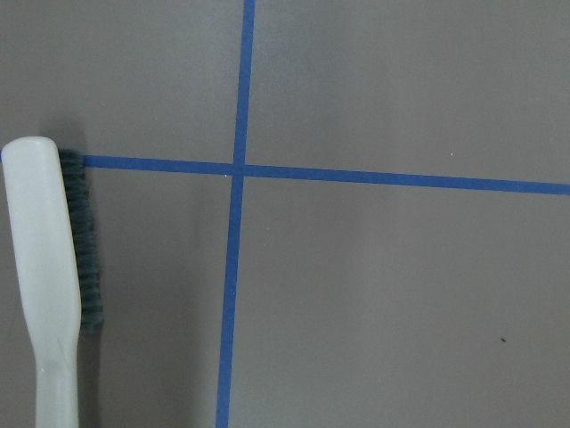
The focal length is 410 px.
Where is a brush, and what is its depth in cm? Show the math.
Pixel: (44, 177)
Opposite edges: (19, 286), (98, 276)
Span in pixels = √((98 - 19)² + (286 - 276)²) = 80 px
Real span ≈ 5.6 cm
Distance from the camera = focal length · real span / span in pixels = 410 · 5.6 / 80 = 28.7 cm
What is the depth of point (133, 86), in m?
0.35
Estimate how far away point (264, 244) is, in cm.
34.4
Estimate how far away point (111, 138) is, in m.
0.34
